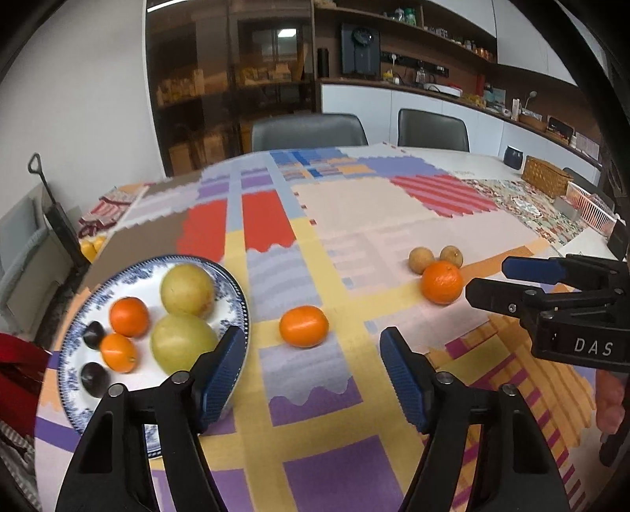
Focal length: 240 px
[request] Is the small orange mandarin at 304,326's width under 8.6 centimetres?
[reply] Yes.
